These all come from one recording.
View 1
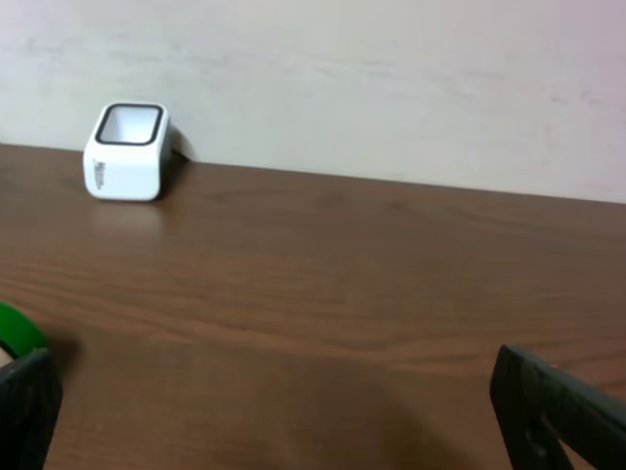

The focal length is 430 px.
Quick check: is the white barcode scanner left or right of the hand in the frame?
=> Left
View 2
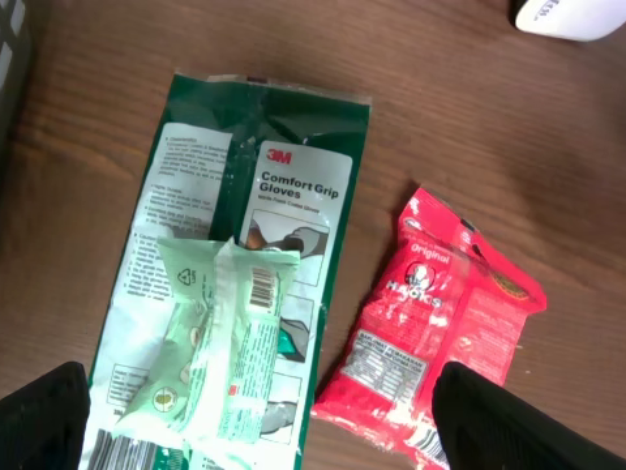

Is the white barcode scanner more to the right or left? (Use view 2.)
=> Right
